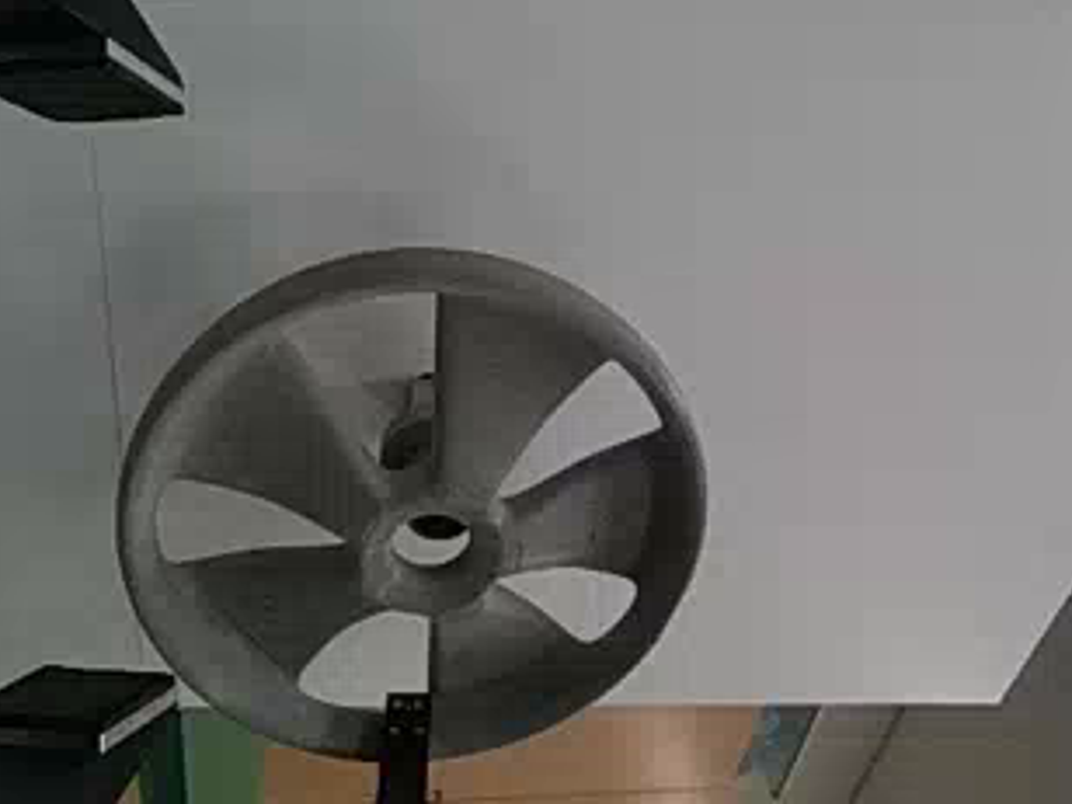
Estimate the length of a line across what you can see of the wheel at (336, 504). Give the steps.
True span: about 27.0 cm
Edge pixels: (120, 504), (704, 504)
Apparent span = 704 - 120 = 584 px
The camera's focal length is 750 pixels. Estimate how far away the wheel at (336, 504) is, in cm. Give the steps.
Depth = focal length * true span / apparent span = 750 * 27.0 / 584 = 34.7 cm
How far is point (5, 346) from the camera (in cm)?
43.5
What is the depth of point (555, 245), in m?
0.45
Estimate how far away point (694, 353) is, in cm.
49.6
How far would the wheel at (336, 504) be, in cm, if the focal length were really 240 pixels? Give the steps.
Depth = focal length * true span / apparent span = 240 * 27.0 / 584 = 11.1 cm
